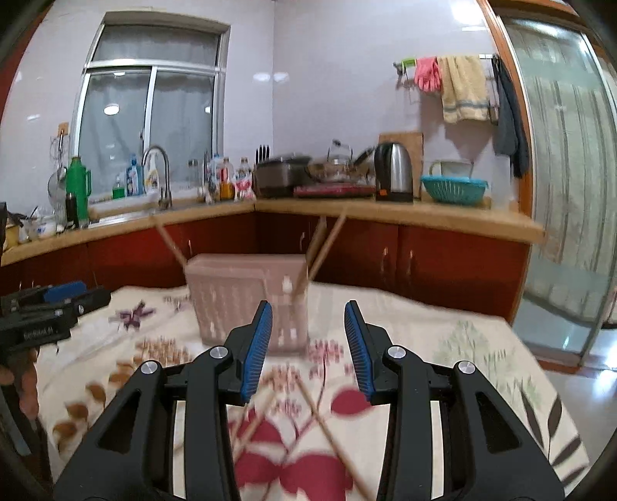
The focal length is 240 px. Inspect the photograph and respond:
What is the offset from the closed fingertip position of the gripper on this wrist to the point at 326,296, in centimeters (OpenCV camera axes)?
(4.3, 8.0, 44.4)

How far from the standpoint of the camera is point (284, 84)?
155.2 centimetres

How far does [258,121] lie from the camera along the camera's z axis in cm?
163.4

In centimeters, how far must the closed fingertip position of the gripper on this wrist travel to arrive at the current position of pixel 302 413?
19.3

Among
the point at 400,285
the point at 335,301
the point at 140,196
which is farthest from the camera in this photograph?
the point at 140,196

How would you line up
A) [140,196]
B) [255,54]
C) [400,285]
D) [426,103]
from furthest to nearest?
[255,54] > [140,196] > [426,103] > [400,285]

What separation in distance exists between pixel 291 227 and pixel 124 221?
668 millimetres

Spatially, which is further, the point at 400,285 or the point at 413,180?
the point at 413,180

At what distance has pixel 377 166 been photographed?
2.591ft

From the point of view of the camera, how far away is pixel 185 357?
32.2 cm

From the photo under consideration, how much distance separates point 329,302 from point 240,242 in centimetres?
68.6

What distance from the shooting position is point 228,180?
1353 millimetres

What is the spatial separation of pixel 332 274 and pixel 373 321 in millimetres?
413

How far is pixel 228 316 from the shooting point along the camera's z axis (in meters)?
0.33

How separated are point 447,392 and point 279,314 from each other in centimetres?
27.5

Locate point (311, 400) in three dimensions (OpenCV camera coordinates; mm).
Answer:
(3, 192, 255)

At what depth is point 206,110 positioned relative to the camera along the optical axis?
4.884 feet

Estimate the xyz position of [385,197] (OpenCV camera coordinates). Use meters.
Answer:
(0.271, -0.181, 0.802)

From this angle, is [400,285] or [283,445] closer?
[283,445]

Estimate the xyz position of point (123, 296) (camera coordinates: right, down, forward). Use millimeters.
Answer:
(-524, 137, 513)

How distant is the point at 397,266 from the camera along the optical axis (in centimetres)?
66.0

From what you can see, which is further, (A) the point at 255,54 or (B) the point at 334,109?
(A) the point at 255,54

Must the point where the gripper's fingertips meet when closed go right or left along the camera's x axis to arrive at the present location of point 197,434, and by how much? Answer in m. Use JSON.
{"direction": "left", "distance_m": 0.029}

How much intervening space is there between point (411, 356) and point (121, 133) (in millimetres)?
1843

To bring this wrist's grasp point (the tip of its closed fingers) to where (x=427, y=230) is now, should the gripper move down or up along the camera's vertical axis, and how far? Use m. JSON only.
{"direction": "up", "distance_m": 0.085}

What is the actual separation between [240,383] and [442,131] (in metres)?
1.24

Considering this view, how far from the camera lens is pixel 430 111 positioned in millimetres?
928
